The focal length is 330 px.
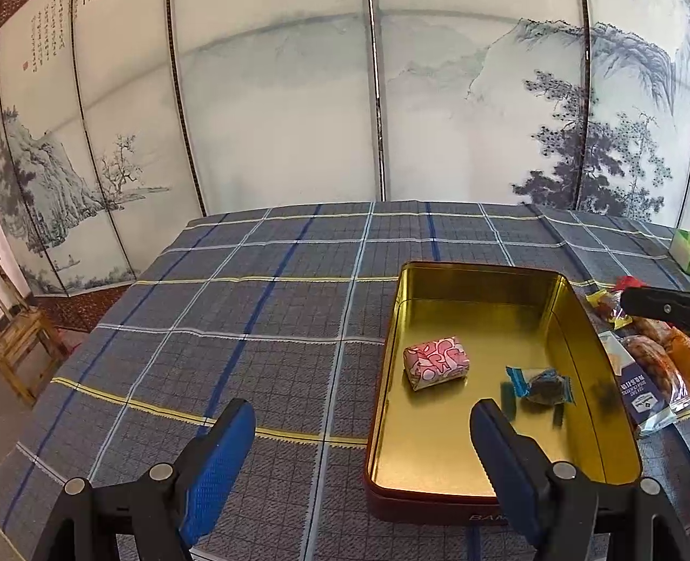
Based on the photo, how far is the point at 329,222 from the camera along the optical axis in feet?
1.895

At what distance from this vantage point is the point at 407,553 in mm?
146

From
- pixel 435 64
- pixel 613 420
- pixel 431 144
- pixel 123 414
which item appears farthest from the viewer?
pixel 431 144

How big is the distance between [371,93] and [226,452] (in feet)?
2.453

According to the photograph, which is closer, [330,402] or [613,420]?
[613,420]

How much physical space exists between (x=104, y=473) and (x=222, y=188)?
2.515ft

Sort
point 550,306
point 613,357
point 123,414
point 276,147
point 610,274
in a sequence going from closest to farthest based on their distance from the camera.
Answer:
1. point 613,357
2. point 123,414
3. point 550,306
4. point 610,274
5. point 276,147

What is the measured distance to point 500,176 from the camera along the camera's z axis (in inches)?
27.84

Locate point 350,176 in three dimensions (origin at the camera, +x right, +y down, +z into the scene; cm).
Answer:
(1.0, -25.1, 77.6)

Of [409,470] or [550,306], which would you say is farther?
[550,306]

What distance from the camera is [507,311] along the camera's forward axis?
0.326 metres

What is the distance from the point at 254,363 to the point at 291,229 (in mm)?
318

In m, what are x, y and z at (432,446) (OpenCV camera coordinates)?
(0.062, 0.117, 0.211)

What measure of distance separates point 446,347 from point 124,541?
305mm

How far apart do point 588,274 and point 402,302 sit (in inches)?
10.93

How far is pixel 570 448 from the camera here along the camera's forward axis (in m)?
0.184

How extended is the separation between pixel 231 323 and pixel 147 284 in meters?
0.227

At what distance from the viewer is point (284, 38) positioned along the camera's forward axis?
0.604 m

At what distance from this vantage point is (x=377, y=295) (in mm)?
375

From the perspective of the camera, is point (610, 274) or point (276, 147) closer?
point (610, 274)

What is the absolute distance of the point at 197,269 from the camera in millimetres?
487

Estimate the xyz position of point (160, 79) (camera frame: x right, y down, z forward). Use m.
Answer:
(-0.496, -0.551, 0.675)

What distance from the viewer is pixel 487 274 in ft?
1.055
